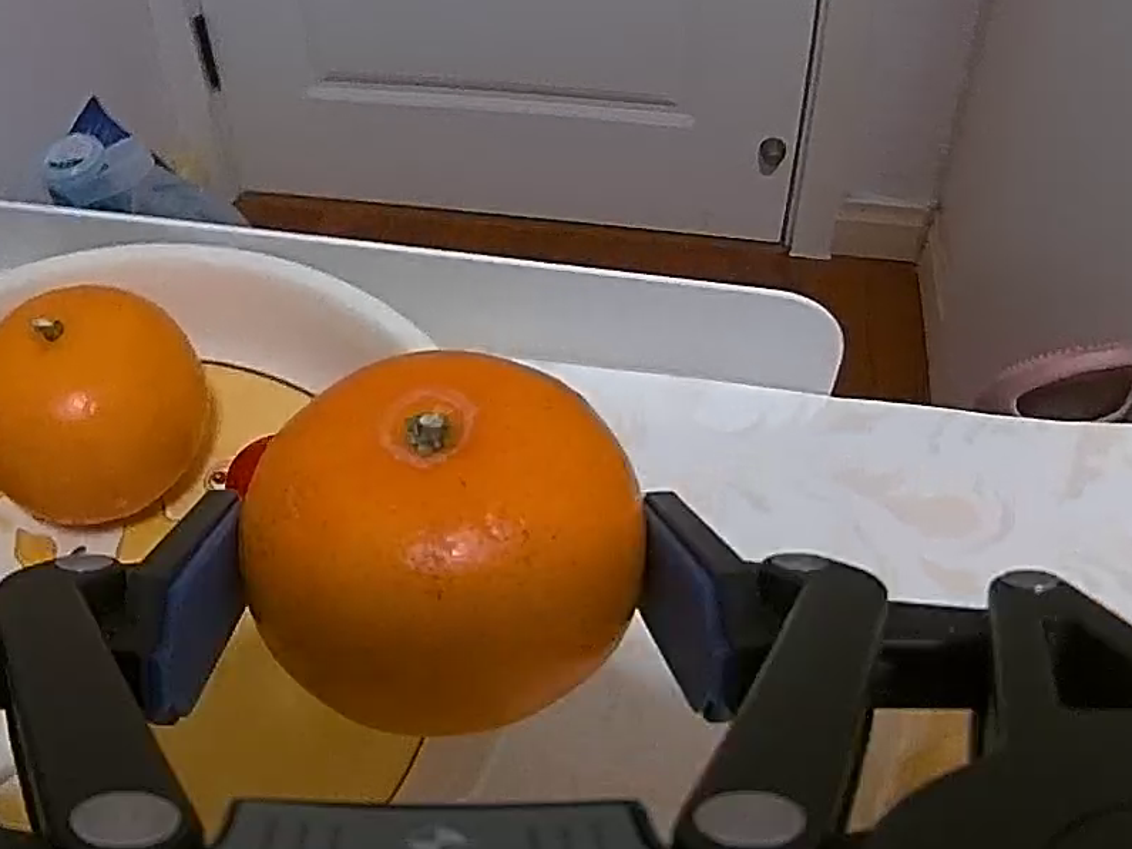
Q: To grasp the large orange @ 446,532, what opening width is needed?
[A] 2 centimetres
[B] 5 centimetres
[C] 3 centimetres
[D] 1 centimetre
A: B
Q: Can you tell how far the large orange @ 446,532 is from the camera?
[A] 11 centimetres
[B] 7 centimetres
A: A
